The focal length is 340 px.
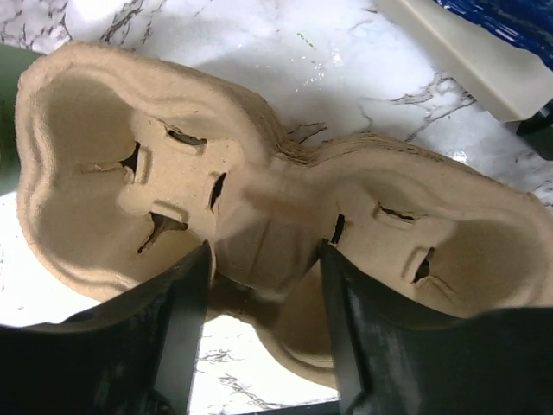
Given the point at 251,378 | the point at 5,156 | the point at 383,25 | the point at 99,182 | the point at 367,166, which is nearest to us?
the point at 367,166

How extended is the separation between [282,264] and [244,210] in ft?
0.082

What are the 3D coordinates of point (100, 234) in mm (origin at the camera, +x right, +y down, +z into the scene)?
(-86, 12, 163)

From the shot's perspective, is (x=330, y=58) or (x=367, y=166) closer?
(x=367, y=166)

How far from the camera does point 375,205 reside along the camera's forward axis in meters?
0.156

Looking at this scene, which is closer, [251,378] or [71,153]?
[71,153]

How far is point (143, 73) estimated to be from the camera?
0.370 ft

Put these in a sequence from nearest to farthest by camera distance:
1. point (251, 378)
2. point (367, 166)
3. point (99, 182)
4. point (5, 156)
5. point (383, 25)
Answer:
1. point (367, 166)
2. point (5, 156)
3. point (99, 182)
4. point (383, 25)
5. point (251, 378)

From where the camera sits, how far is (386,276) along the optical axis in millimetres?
167

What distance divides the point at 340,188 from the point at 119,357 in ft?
0.309

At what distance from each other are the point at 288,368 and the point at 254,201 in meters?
0.075

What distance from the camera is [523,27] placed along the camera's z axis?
114 millimetres

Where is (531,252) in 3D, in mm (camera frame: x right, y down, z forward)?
(88, 15, 116)

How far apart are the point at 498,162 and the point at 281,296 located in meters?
0.152

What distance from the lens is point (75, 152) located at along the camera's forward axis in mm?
142

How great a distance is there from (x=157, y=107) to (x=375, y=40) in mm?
129

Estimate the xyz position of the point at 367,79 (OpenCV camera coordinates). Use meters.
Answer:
(0.050, -0.073, 0.192)

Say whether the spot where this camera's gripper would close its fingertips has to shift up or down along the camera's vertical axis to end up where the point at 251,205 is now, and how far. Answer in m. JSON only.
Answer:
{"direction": "up", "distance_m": 0.021}

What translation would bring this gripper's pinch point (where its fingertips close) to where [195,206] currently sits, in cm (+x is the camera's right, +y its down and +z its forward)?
(-3.6, -2.1, 2.3)

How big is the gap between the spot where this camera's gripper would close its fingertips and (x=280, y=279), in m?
0.021

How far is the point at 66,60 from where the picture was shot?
0.382 feet

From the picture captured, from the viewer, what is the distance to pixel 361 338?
7.9 centimetres

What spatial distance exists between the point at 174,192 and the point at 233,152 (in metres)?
0.039

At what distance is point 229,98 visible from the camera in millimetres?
112

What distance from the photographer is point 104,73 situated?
116mm

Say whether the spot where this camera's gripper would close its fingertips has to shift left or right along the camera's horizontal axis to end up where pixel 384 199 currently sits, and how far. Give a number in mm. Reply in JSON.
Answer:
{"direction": "right", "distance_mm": 51}

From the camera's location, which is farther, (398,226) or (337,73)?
(337,73)
